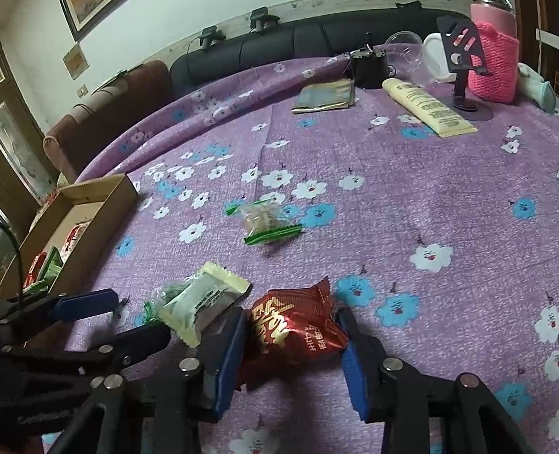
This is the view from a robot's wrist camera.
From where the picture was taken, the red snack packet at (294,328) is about 10 centimeters away.
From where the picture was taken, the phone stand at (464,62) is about 21 centimeters away.
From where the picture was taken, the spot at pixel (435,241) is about 15 centimeters away.
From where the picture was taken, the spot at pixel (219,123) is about 39 centimeters away.
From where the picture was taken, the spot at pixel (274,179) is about 23 centimeters away.
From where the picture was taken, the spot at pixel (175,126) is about 41 centimeters away.
